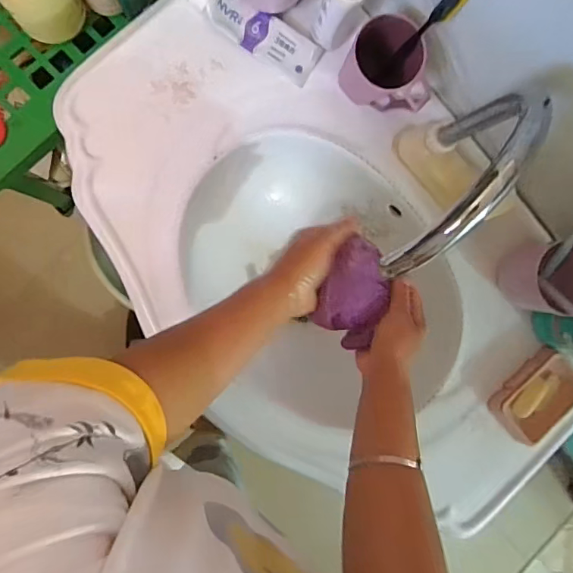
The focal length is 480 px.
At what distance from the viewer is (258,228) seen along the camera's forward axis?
0.663 meters

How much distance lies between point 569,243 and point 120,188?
0.522 meters

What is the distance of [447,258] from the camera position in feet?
2.048

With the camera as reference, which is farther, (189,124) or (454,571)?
(454,571)

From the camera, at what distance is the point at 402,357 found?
1.623 ft

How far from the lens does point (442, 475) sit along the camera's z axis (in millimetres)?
644

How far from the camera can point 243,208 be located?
640mm

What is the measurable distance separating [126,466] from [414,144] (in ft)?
1.590

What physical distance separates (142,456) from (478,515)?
0.489 m

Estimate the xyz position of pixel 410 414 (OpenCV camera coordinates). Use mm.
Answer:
(122, 126, 482)

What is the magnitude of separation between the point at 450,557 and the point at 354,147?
1.347 m

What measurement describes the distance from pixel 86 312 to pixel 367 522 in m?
1.010

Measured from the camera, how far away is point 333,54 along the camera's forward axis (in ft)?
1.924

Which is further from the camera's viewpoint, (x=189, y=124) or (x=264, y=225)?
(x=264, y=225)

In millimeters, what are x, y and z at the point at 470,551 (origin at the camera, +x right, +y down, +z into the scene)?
(532, 763, 1440)

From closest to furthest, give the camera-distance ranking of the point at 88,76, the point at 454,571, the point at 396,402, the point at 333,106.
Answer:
the point at 396,402, the point at 88,76, the point at 333,106, the point at 454,571

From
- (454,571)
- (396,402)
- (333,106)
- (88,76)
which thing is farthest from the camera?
(454,571)

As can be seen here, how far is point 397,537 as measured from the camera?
0.419 meters

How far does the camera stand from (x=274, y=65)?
57.7 cm

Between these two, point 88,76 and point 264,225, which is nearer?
point 88,76

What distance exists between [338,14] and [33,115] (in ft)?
1.391

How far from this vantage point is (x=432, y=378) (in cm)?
63.9

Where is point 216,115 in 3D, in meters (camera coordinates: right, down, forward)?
(-0.087, -0.212, 0.578)
